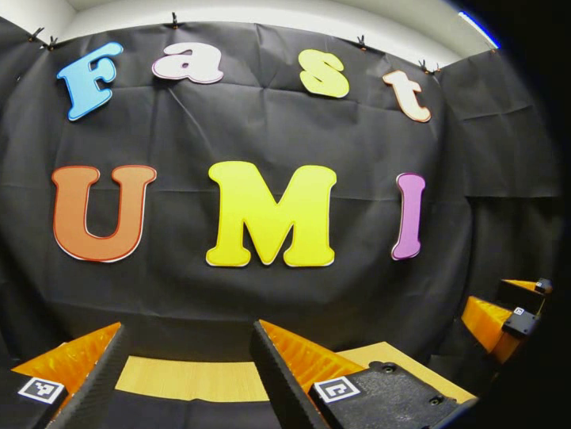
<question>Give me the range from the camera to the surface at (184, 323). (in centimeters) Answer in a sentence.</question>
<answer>The estimated depth of the surface at (184, 323) from the camera is 57.8 centimeters.</answer>
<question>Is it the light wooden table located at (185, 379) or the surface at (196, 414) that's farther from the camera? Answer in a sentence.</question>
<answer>Between the light wooden table located at (185, 379) and the surface at (196, 414), the one lying at greater depth is the light wooden table located at (185, 379).</answer>
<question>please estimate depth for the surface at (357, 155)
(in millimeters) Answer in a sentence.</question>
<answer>The z-distance from the camera to the surface at (357, 155) is 800 millimeters.</answer>
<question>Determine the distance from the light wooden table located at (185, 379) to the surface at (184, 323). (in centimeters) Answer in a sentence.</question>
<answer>Measured in 3D, the distance from the light wooden table located at (185, 379) to the surface at (184, 323) is 17.9 centimeters.</answer>
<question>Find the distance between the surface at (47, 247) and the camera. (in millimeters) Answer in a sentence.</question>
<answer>The range from the camera to the surface at (47, 247) is 465 millimeters.</answer>
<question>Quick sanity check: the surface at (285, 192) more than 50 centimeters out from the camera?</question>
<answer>Yes</answer>
